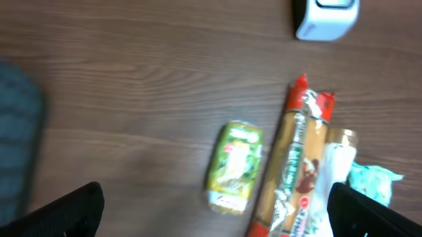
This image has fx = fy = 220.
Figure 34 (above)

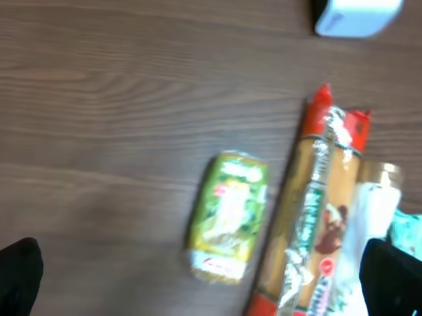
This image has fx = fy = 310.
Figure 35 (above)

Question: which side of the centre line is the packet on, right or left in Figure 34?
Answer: right

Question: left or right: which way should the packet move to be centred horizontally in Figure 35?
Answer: left

